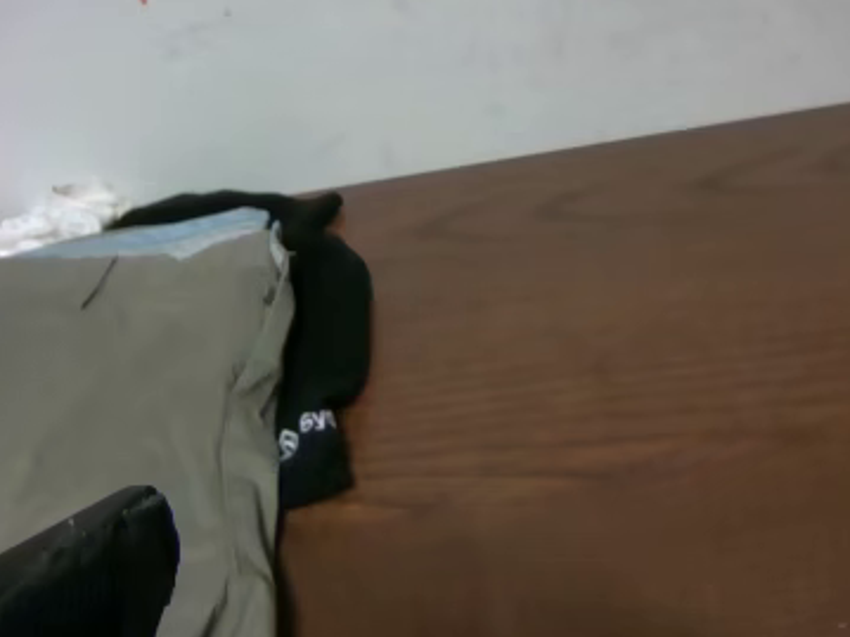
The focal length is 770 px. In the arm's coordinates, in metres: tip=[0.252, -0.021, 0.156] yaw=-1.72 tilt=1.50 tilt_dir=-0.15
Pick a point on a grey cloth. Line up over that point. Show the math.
Grey cloth: pixel (65, 380)
Where the gripper would land: below the image
Offset right in the image ≈ -0.245 m
Offset up in the image ≈ 0.222 m
Image right, in the arm's axes = (cos(yaw), sin(yaw)) = (cos(-1.72), sin(-1.72)) = (-0.149, -0.989)
Image up, in the arm's axes = (-sin(yaw), cos(yaw)) = (0.989, -0.149)
Move = offset right × image right + offset up × image up = -0.245 × (-0.149, -0.989) + 0.222 × (0.989, -0.149) = (0.256, 0.209) m
New position = tip + move = (0.252, -0.021) + (0.256, 0.209) = (0.508, 0.188) m
Distance to move = √(0.256² + 0.209²) = 0.330 m
Lined up before moving (within 0.02 m)? 0.330 ≥ 0.02, so no
